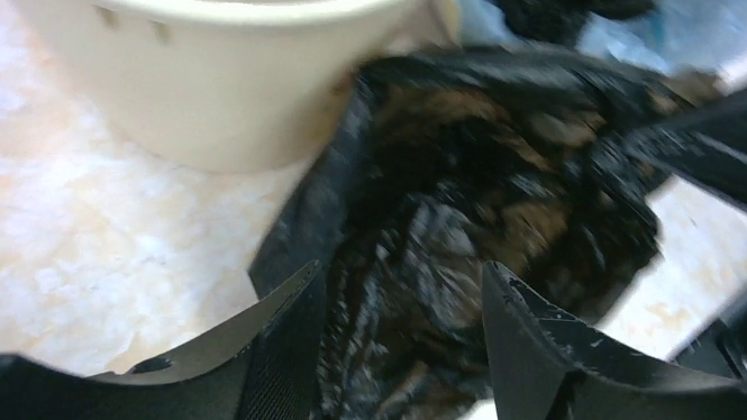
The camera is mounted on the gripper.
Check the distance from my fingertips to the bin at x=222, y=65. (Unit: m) 0.110
